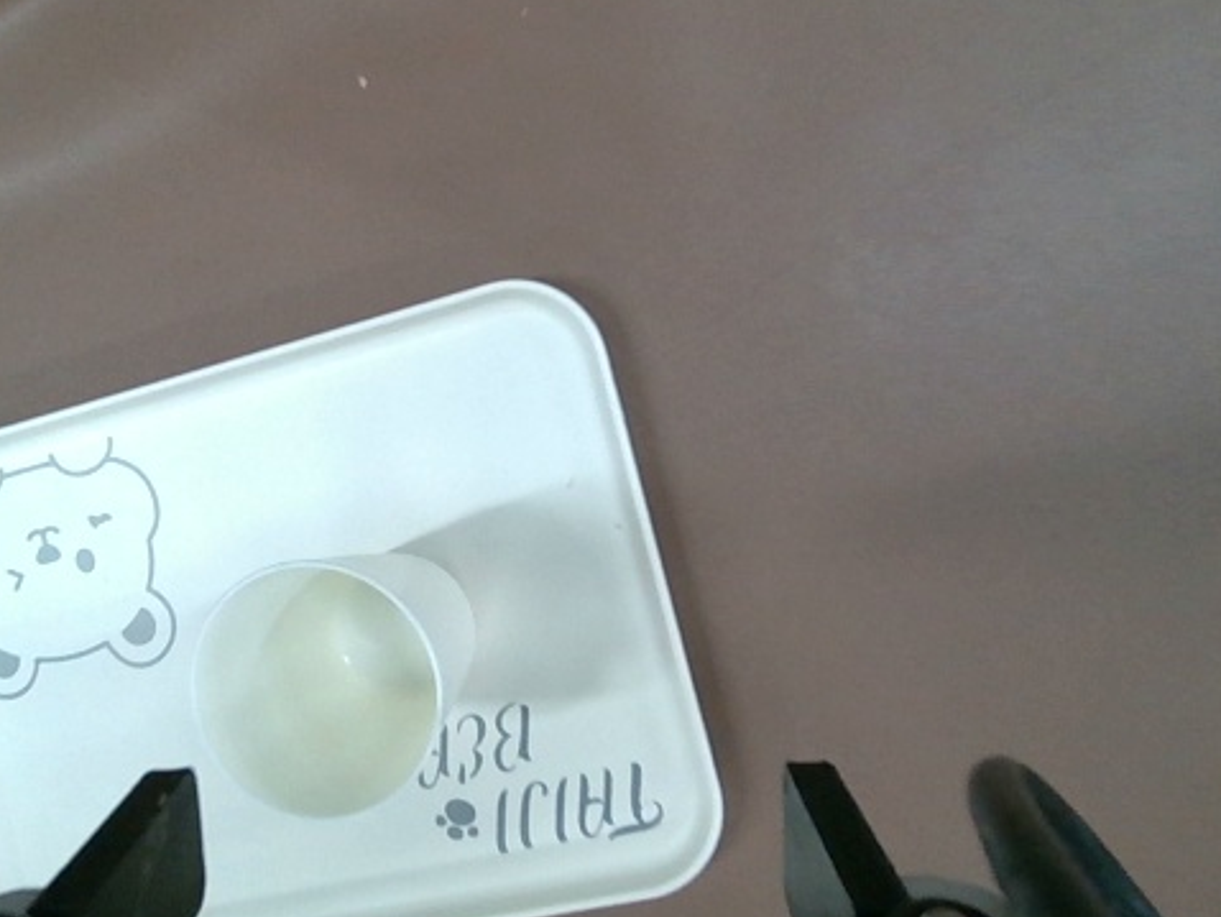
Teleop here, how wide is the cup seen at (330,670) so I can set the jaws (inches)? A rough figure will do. 3 in
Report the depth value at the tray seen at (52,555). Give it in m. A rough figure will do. 0.39 m
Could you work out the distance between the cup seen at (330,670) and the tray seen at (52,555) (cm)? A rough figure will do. 12 cm
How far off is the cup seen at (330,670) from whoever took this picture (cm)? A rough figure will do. 37 cm
